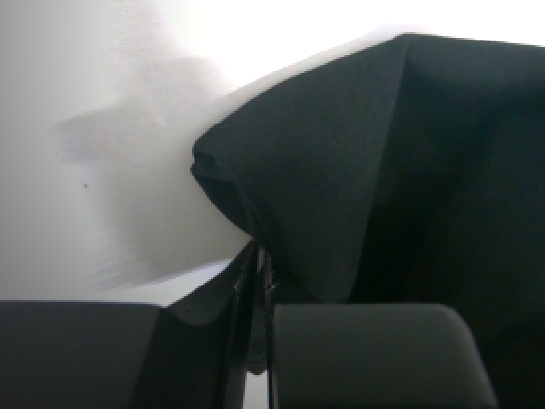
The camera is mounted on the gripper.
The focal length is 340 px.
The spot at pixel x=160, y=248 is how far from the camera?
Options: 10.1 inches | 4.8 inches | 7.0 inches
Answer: 4.8 inches
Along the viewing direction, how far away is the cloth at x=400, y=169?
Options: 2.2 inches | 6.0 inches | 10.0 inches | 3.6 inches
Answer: 6.0 inches
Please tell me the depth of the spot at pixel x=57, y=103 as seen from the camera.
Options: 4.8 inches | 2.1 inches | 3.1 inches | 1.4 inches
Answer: 3.1 inches
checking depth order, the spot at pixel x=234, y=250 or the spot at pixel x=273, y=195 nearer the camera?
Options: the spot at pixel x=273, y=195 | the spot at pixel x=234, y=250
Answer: the spot at pixel x=273, y=195
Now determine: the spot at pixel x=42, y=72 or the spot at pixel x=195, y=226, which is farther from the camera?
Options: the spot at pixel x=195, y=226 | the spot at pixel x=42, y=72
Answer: the spot at pixel x=195, y=226
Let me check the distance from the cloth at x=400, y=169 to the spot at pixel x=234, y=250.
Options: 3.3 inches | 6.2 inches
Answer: 3.3 inches
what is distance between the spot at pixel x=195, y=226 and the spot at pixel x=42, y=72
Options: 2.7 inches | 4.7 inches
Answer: 2.7 inches
